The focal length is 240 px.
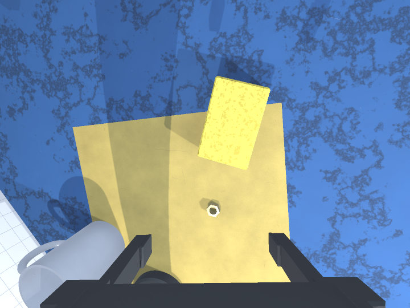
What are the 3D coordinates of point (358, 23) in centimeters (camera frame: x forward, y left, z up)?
(26.6, -16.7, 14.2)

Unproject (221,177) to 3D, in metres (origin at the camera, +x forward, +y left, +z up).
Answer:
(0.333, -0.022, -0.032)

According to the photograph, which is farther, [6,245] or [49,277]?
[6,245]

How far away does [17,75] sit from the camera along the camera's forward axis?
1.222 ft

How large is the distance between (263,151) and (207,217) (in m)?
0.123

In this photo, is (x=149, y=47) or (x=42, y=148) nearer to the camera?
(x=149, y=47)

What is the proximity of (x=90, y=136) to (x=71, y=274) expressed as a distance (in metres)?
0.186

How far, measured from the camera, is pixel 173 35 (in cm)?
31.0

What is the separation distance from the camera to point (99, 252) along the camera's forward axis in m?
0.336

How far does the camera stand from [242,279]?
1.168 ft

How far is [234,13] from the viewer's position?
0.952 feet

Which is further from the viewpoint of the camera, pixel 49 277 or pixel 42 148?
pixel 42 148

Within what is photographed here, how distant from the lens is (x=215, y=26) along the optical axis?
0.298 meters

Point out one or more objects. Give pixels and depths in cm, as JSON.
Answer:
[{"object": "sponge", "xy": [233, 122], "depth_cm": 28.0}, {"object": "mug", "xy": [69, 261], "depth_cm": 29.8}, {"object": "nut", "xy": [212, 213], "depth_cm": 34.2}]

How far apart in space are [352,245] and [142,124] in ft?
1.053

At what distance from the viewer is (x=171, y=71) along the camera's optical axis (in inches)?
12.60

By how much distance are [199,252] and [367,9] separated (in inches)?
14.49

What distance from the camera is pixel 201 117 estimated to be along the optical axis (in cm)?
32.3
